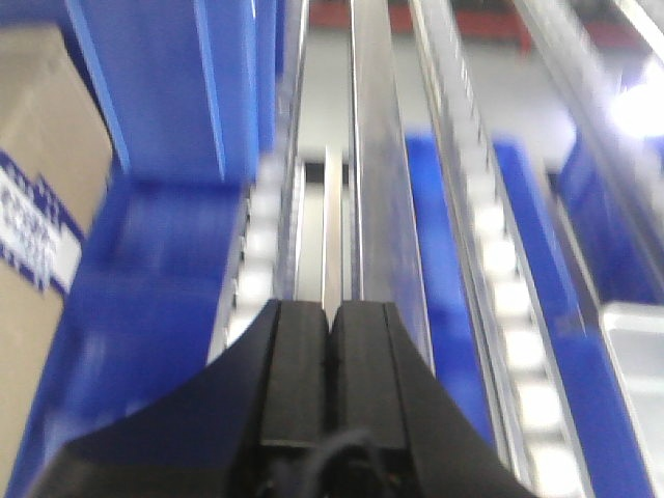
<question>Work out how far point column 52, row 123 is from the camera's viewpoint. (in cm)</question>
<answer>28.8</answer>
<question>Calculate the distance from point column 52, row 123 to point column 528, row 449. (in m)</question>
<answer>0.315</answer>
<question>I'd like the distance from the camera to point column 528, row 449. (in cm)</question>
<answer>28.0</answer>
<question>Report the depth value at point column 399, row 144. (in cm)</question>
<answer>39.5</answer>
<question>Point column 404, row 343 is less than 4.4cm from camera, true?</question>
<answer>No</answer>
